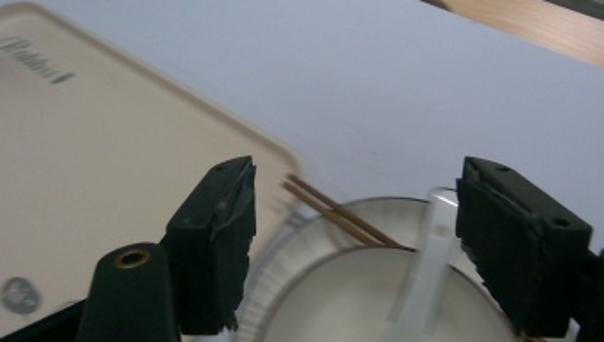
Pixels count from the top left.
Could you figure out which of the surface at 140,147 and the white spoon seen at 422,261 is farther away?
surface at 140,147
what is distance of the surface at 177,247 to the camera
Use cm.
7.1
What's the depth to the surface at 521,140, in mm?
294
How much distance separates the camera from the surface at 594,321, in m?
0.063
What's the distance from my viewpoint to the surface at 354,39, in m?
0.359
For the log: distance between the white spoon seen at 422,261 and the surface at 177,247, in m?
0.135
